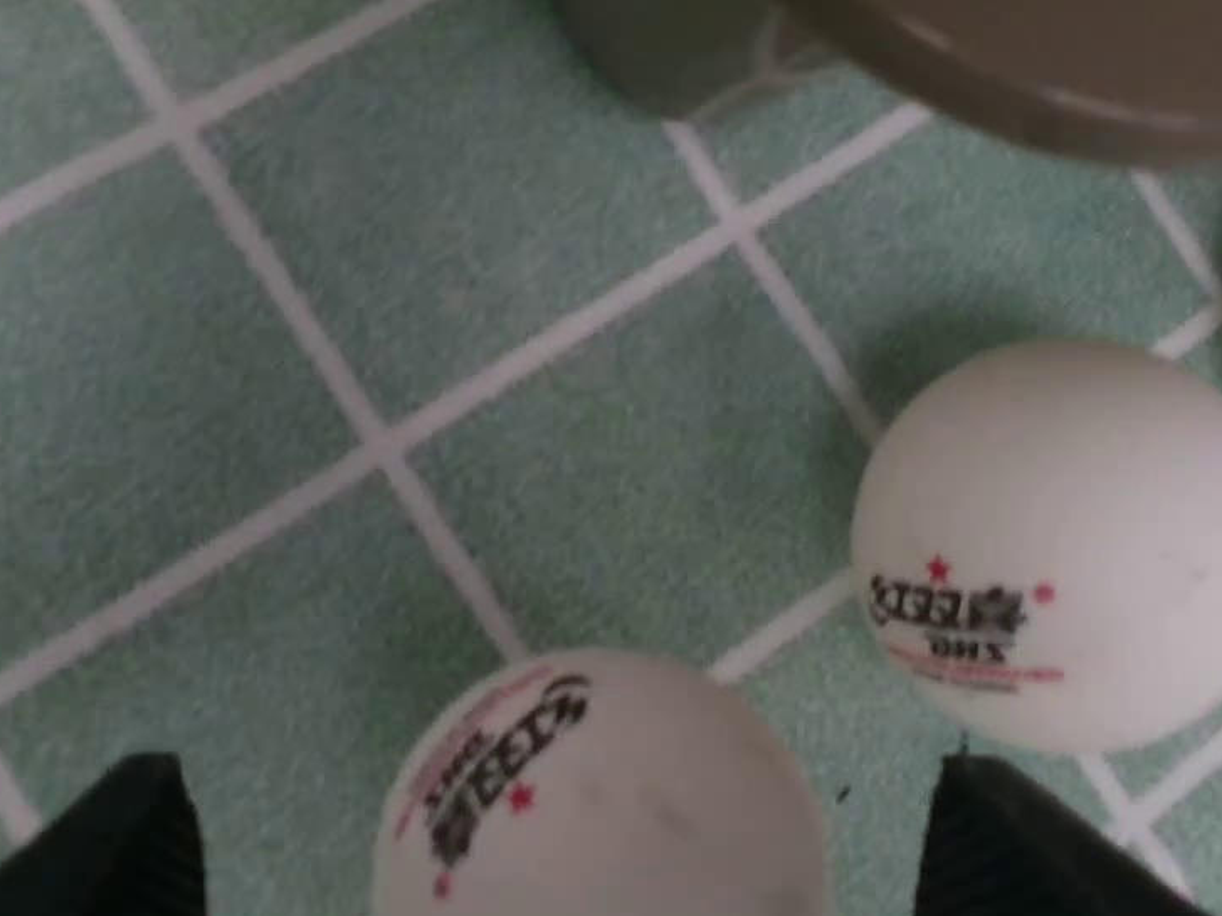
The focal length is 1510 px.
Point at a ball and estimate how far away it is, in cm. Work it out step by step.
Pixel: (1074, 530)
Edges: (1073, 342), (1073, 752)
Apparent size = 752 - 342 = 410 px
Actual size ≈ 3.9 cm
Depth = focal length · actual size / apparent size = 1510 · 3.9 / 410 = 14.4 cm
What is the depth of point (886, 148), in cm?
17.7
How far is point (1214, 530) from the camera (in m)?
0.137
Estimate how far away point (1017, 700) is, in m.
0.140
